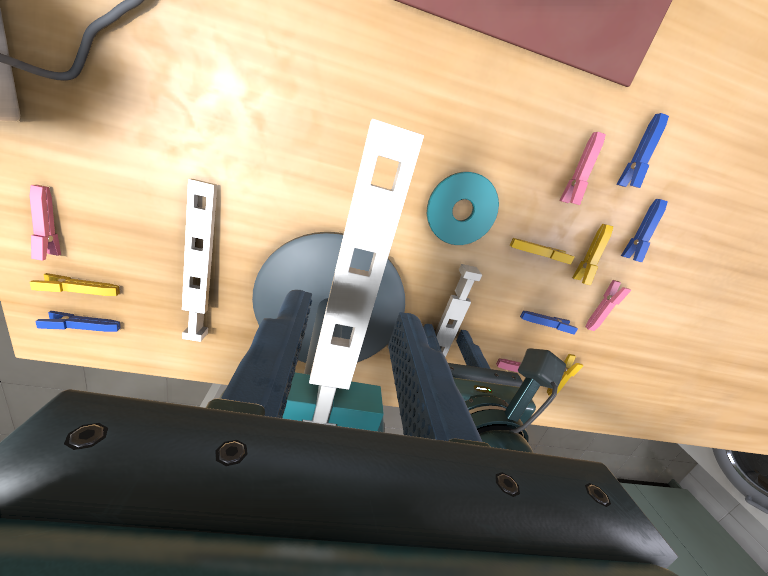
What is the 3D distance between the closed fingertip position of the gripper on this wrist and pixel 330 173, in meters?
0.226

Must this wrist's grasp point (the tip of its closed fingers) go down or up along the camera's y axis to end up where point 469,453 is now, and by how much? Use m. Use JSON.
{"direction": "down", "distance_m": 0.019}

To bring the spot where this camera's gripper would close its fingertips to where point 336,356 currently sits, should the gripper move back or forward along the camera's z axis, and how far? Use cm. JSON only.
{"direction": "forward", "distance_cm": 3.1}

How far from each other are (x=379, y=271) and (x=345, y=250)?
20mm

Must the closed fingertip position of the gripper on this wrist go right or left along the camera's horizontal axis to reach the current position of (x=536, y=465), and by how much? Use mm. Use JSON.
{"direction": "right", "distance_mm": 47}

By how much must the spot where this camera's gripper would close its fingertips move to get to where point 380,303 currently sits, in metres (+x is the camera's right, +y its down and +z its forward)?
(0.011, 0.003, 0.230)

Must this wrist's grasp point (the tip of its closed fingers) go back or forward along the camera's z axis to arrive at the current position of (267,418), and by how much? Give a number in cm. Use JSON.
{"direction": "back", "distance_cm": 9.1}

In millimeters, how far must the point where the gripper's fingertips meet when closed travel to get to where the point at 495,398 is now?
199

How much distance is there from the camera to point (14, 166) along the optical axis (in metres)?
0.302

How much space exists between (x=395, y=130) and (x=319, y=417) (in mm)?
167

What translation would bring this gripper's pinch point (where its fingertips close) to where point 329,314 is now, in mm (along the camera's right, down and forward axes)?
(-14, -1, 20)

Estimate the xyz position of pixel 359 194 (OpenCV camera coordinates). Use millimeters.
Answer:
(-11, -43, 148)

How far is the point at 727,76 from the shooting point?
1.053 ft

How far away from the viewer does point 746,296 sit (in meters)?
0.444

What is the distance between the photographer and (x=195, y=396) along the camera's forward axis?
1512 mm

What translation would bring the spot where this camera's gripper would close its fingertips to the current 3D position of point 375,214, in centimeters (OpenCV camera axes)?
(1.1, -5.0, 0.1)

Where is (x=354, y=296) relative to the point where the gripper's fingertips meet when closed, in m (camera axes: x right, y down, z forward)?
(0.000, -0.011, 0.017)

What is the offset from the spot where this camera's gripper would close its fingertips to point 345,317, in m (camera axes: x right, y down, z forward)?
(-0.006, 0.001, 0.021)

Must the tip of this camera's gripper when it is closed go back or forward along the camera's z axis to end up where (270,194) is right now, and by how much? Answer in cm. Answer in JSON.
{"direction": "forward", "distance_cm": 18.1}

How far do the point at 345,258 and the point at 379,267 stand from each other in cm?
1.8
